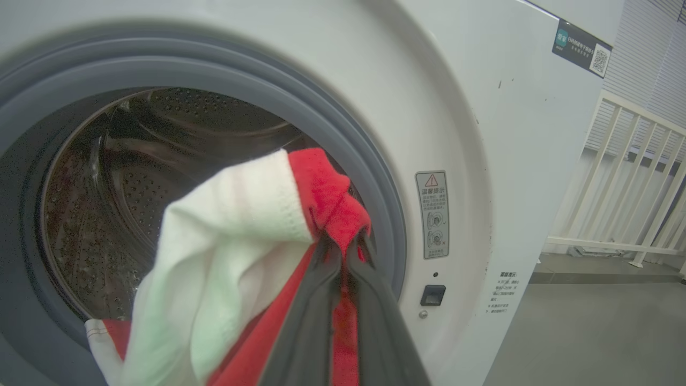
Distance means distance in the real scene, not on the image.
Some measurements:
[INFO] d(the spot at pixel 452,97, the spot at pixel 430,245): 4.9 inches.
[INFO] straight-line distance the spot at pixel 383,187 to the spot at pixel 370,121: 2.0 inches.
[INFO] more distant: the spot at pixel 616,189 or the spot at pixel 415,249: The spot at pixel 616,189.
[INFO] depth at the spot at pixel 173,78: 5.6 inches.
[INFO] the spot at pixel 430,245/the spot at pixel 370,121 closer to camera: The spot at pixel 370,121.
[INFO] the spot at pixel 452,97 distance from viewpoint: 7.0 inches.
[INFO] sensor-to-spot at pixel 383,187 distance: 7.8 inches.
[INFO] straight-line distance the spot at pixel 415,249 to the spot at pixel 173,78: 8.3 inches.
